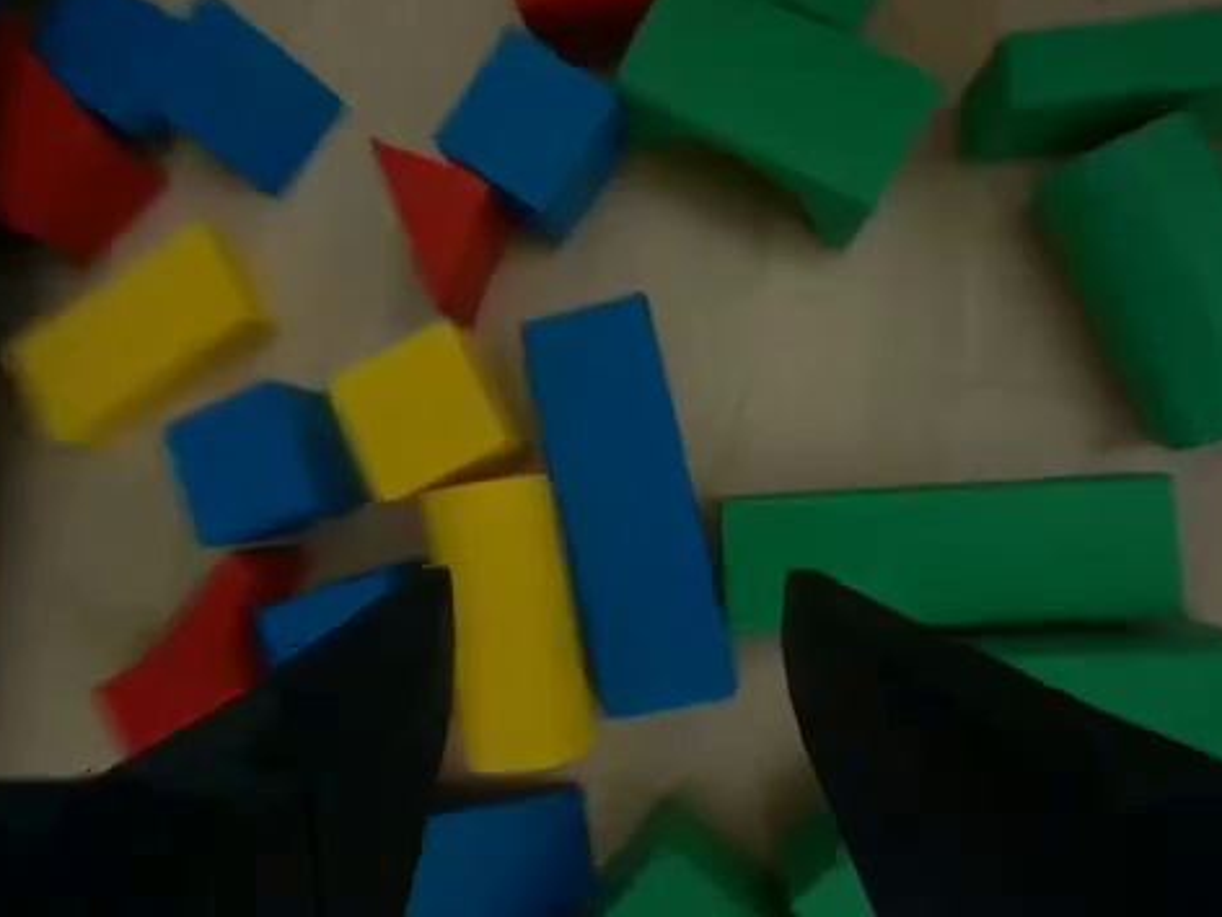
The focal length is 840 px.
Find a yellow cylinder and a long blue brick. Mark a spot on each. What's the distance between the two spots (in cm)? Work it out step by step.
Yellow cylinder: at (506, 620), depth ≈ 17.3 cm
Long blue brick: at (620, 503), depth ≈ 18.4 cm
Difference across the image ≈ 3.4 cm
Depth difference = 18.4 − 17.3 = 1.1 cm
Distance = √(difference across the image² + depth difference²) = √(3.4² + 1.1²) = 3.6 cm
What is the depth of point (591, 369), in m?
0.187
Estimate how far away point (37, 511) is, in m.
0.224
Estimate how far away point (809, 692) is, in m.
0.098
